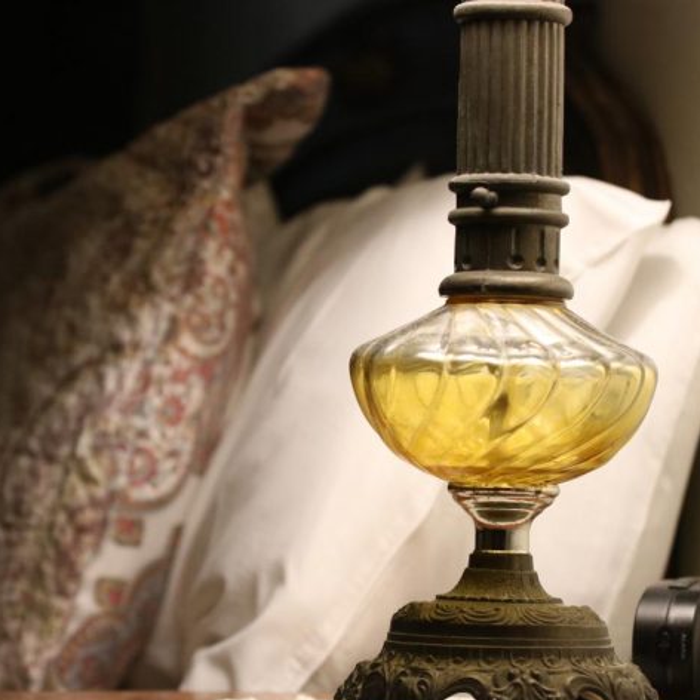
> distance camera the white pillow at (324,451)
Approximately 1.78 m.
> What's the length of the vector from the decorative scroll foot at (496,687) to the white pillow at (324,451)?
roughly 0.44 m
> How far from the swirled glass bowl at (502,393) is the paisley patterned pillow at (54,408)?
Close to 0.61 m.
> The swirled glass bowl at (502,393) — depth?
About 1.38 m from the camera.
